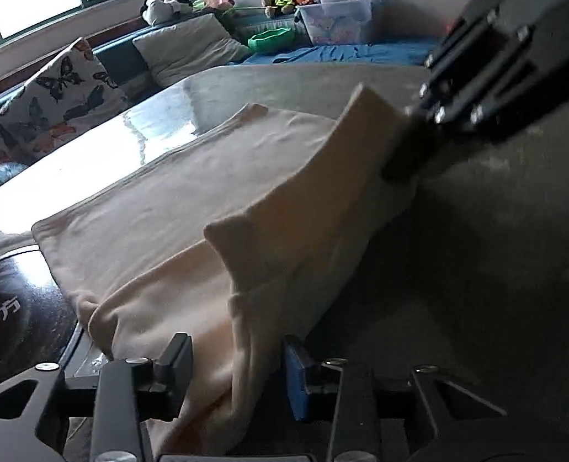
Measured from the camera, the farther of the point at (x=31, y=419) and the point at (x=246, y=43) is the point at (x=246, y=43).
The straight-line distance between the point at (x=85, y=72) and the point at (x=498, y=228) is 2112mm.
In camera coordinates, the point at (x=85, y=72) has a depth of 1798mm.
